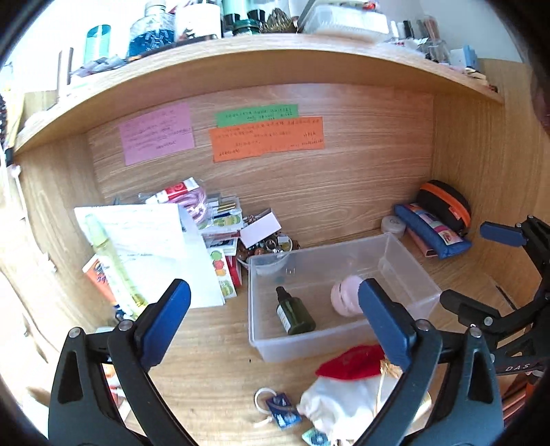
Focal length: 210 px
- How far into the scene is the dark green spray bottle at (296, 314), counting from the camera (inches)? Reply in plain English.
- Close to 10.5 inches.
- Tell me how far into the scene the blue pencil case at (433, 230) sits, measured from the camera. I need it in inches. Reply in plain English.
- Around 13.7 inches.
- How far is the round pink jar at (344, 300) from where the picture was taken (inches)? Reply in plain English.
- Around 10.2 inches.
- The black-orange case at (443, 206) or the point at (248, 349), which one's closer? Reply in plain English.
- It looks like the point at (248, 349) is nearer.
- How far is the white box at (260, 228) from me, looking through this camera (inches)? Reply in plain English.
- That's 14.1 inches.
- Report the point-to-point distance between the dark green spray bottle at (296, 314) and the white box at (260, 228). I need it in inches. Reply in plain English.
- Roughly 6.1 inches in a straight line.
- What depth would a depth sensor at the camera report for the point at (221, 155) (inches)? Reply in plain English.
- 14.0 inches from the camera.
